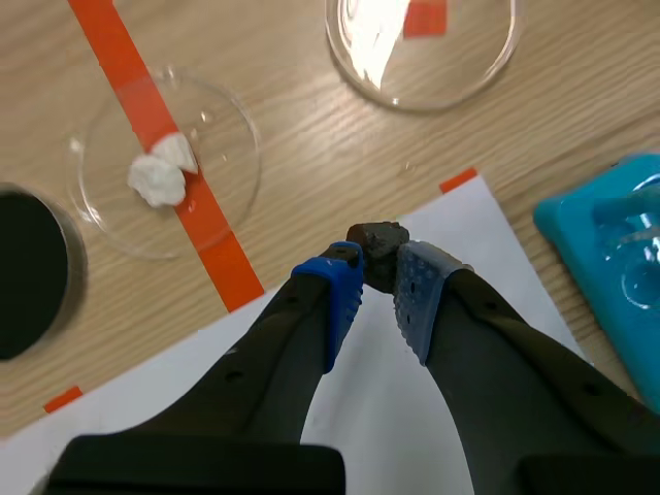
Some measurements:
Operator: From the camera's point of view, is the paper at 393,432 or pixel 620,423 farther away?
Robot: the paper at 393,432
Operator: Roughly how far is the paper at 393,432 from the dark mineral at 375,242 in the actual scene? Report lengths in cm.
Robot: around 8.8 cm
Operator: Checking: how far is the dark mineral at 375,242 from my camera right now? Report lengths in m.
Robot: around 0.167 m
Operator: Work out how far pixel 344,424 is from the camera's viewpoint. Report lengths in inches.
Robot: around 7.3 in
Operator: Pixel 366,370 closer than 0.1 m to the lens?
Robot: nope
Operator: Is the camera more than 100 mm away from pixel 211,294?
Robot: yep
